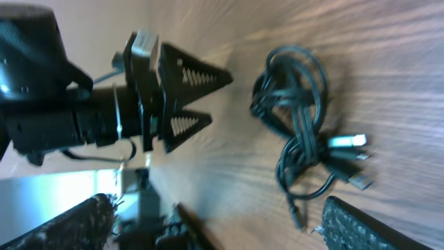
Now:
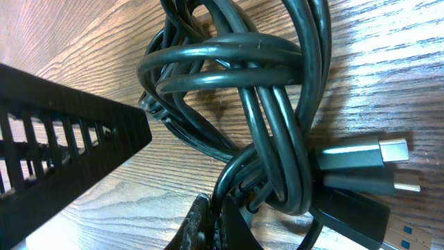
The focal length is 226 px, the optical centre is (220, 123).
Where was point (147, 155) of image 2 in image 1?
[245, 129]
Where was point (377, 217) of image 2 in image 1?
[343, 171]
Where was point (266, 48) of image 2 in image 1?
[303, 95]
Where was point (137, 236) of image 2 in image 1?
[229, 175]
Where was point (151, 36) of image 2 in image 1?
[260, 63]
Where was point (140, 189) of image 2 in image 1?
[237, 148]
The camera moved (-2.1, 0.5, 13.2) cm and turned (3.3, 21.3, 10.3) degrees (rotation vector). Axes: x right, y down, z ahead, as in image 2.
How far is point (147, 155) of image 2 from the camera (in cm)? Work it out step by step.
Same point in image 1: (245, 129)
Lens distortion: small
Corrected for the turn = (245, 129) rotated by (-3.3, -21.3, -10.3) degrees = (162, 146)
Parallax in x = 162 - 147 = 15 px
Pixels from centre = 162 - 220 = -58 px
Depth = (focal length × move right - pixels from centre × move ahead) / parallax = (226 × (-2.1) - (-58) × 13.2) / 15 = (-474.6 - (-765.6)) / 15 = 291 / 15 = 19.4 cm
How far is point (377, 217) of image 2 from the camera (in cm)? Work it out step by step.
Same point in image 1: (343, 171)
Lens distortion: small
Corrected for the turn = (343, 171) rotated by (-3.3, -21.3, -10.3) degrees = (257, 165)
Parallax in x = 257 - 377 = -120 px
Pixels from centre = 257 - 220 = 37 px
Depth = (focal length × move right - pixels from centre × move ahead) / parallax = (226 × (-2.1) - 37 × 13.2) / (-120) = (-474.6 - 488.4) / (-120) = -963 / (-120) = 8.0 cm
